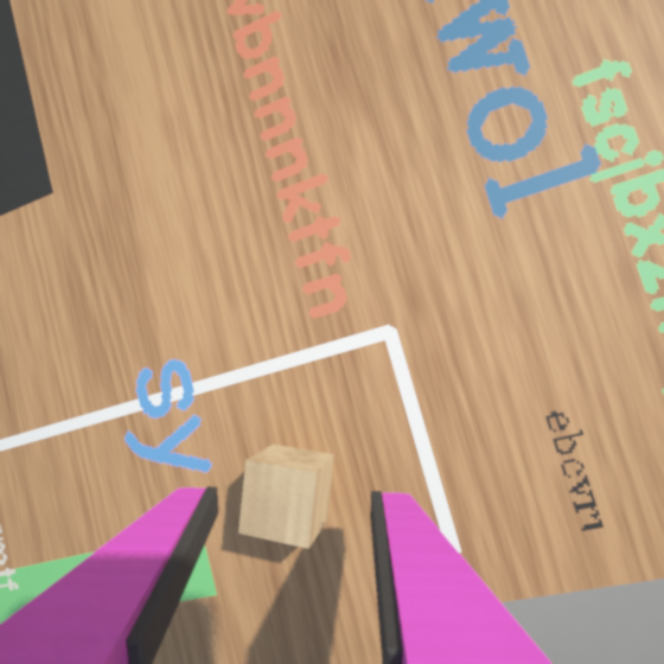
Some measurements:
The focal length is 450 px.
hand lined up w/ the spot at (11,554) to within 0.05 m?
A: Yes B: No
B

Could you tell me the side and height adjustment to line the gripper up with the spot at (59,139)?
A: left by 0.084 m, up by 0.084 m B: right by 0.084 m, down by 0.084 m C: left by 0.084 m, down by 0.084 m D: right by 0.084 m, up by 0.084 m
A

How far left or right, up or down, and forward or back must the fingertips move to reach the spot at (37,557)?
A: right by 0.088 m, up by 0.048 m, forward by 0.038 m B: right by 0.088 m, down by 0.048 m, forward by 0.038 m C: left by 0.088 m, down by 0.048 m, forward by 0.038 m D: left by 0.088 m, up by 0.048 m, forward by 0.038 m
C

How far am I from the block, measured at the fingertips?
0.013 m

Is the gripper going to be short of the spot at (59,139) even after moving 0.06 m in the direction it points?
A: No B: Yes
B

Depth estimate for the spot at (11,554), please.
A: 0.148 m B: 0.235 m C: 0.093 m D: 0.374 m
A

